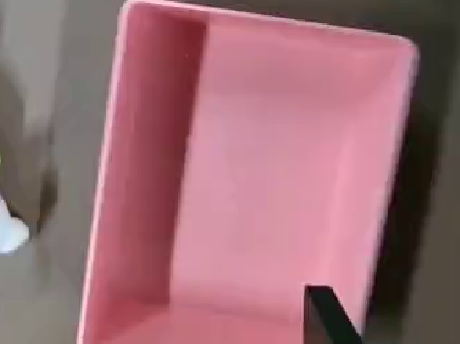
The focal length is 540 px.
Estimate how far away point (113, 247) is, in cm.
49.7
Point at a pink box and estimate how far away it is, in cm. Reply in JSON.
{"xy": [253, 129], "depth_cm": 53.6}
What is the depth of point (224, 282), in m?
0.552
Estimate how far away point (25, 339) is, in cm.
57.4
